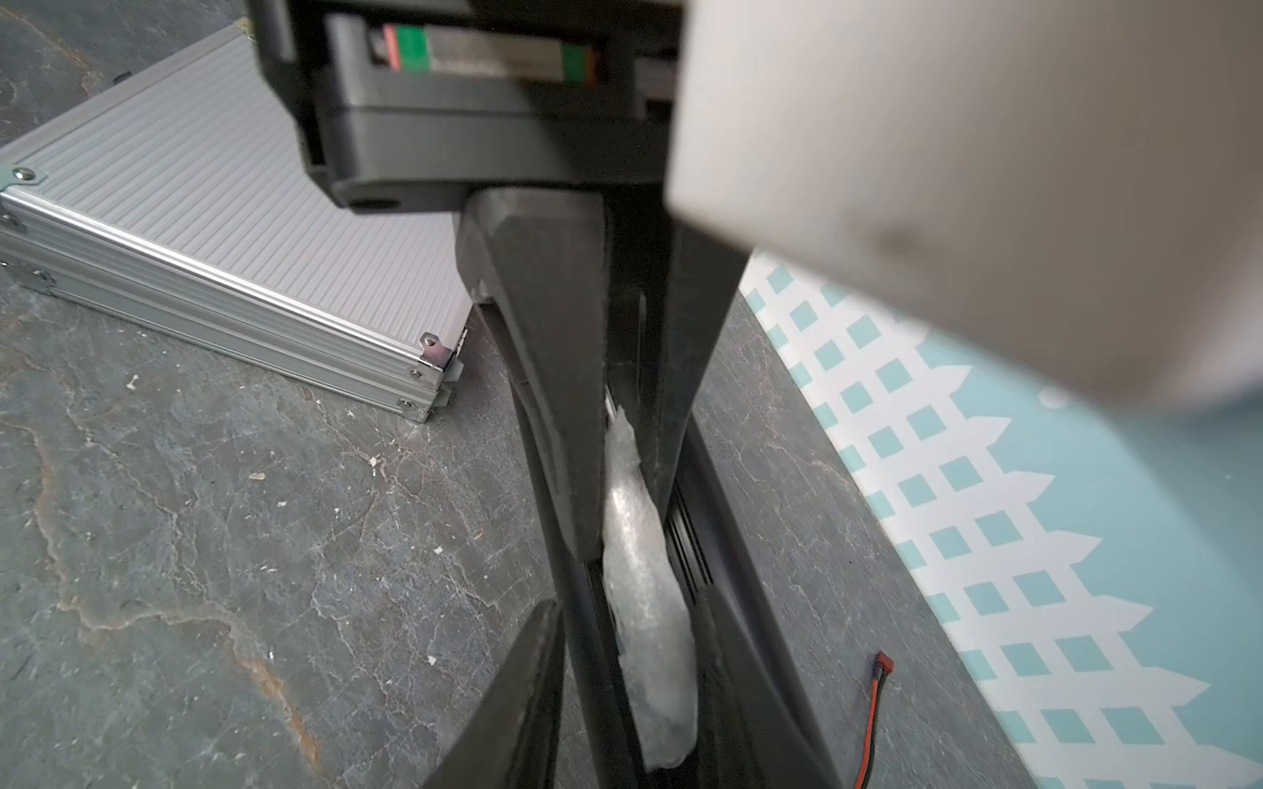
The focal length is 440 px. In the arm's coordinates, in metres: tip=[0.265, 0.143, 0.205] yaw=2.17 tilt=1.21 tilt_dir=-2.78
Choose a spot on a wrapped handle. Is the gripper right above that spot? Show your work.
Wrapped handle: at (648, 615)
Spot straight below the gripper: (624, 635)
Offset right in the image ≈ 0.002 m
Offset up in the image ≈ 0.003 m
Image right, in the arm's axes = (cos(yaw), sin(yaw)) = (cos(2.17), sin(2.17)) = (-0.564, 0.826)
Image up, in the arm's axes = (-sin(yaw), cos(yaw)) = (-0.826, -0.564)
Move = offset right · image right + offset up · image up = 0.002 · (-0.564, 0.826) + 0.003 · (-0.826, -0.564) = (-0.004, 0.000) m
Goal = tip + move = (0.265, 0.143) + (-0.004, 0.000) = (0.261, 0.143) m
Length of the move = √((-0.004)² + 0.000²) = 0.004 m
Lined up (within 0.02 m)? 0.004 < 0.02, so yes
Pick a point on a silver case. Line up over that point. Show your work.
Silver case: at (238, 205)
Spot straight below the gripper: (624, 635)
Offset right in the image ≈ -0.167 m
Offset up in the image ≈ 0.199 m
Image right, in the arm's axes = (cos(yaw), sin(yaw)) = (cos(2.17), sin(2.17)) = (-0.564, 0.826)
Image up, in the arm's axes = (-sin(yaw), cos(yaw)) = (-0.826, -0.564)
Move = offset right · image right + offset up · image up = -0.167 · (-0.564, 0.826) + 0.199 · (-0.826, -0.564) = (-0.070, -0.250) m
Goal = tip + move = (0.265, 0.143) + (-0.070, -0.250) = (0.195, -0.107) m
Length of the move = √((-0.070)² + (-0.250)²) = 0.260 m
Lined up before moving (within 0.02 m)? 0.260 ≥ 0.02, so no
